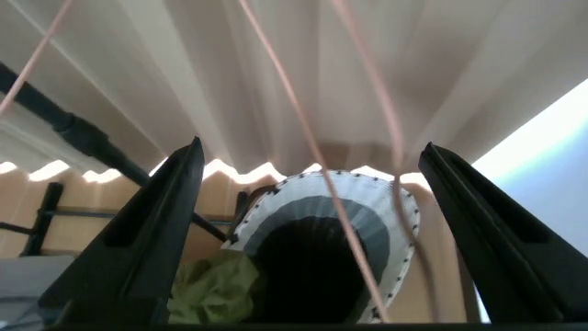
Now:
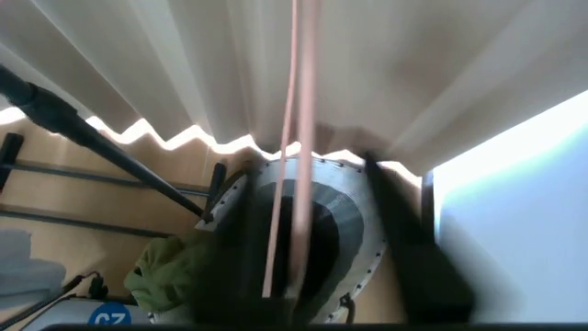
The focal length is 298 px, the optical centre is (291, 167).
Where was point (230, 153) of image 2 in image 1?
[251, 182]
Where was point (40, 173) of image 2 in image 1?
[78, 217]
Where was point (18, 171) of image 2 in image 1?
[59, 217]
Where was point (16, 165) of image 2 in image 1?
[57, 211]
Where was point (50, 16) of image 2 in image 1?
[85, 71]
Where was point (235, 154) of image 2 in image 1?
[257, 183]
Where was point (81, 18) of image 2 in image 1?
[111, 70]
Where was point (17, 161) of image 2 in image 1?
[58, 207]
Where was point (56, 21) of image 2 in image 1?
[91, 75]
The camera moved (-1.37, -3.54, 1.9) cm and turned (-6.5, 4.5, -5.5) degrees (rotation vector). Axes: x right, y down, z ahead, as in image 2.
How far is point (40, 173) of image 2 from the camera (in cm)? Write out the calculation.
Same point in image 1: (78, 217)
Lens distortion: small
With the camera's turn undone = (78, 217) rotated by (6.5, -4.5, 5.5) degrees = (40, 162)
Shift in y = 162 - 173 = -11 px
Pixels from centre = 162 - 167 = -5 px
Depth = (focal length * move down - pixels from centre * move ahead) / shift = (298 * (-3.54) - (-5) * 1.9) / (-11) = (-1054.92 - (-9.5)) / (-11) = -1045.42 / (-11) = 95.0 cm
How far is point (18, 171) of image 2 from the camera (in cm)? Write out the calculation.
Same point in image 1: (59, 217)
Lens distortion: small
With the camera's turn undone = (59, 217) rotated by (6.5, -4.5, 5.5) degrees = (19, 160)
Shift in y = 160 - 171 = -11 px
Pixels from centre = 160 - 167 = -7 px
Depth = (focal length * move down - pixels from centre * move ahead) / shift = (298 * (-3.54) - (-7) * 1.9) / (-11) = (-1054.92 - (-13.3)) / (-11) = -1041.62 / (-11) = 94.7 cm
